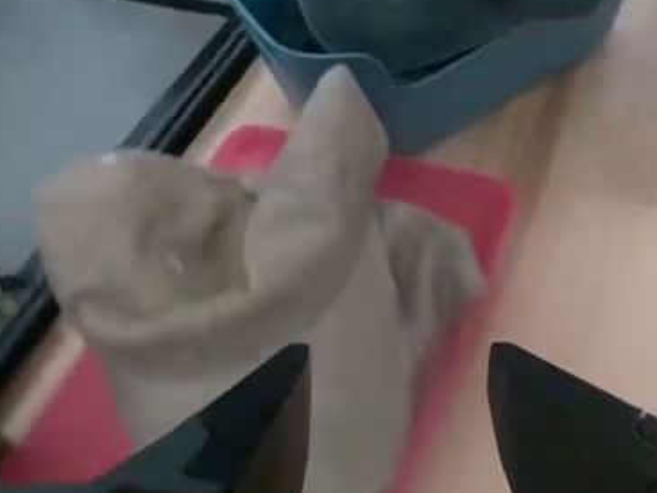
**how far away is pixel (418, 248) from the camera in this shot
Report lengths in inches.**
10.6 in

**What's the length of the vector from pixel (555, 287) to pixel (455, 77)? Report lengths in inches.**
5.8 in

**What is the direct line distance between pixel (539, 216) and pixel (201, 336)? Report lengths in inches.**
9.4 in

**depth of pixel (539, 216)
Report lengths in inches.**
14.7 in

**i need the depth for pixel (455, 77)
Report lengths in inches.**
14.8 in

